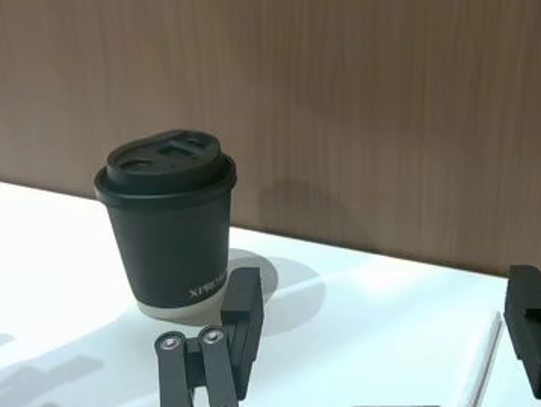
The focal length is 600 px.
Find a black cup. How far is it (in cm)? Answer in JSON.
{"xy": [165, 185], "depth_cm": 35.0}
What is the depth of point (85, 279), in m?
0.436
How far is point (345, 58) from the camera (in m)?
0.423
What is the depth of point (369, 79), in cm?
42.3
